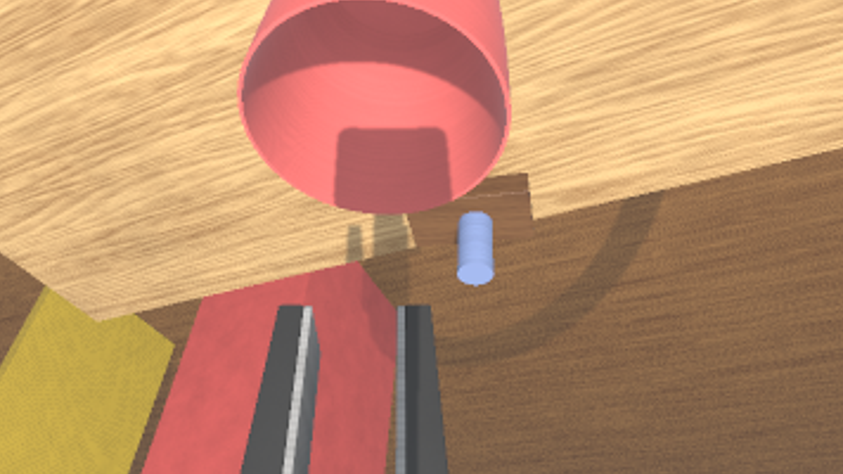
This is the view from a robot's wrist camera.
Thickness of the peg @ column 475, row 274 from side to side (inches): 0.7
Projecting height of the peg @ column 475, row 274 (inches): 1.4
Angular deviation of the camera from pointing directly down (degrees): 49
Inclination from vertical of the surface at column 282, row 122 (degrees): 1
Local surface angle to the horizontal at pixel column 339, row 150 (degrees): 89
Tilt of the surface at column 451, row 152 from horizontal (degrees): 89
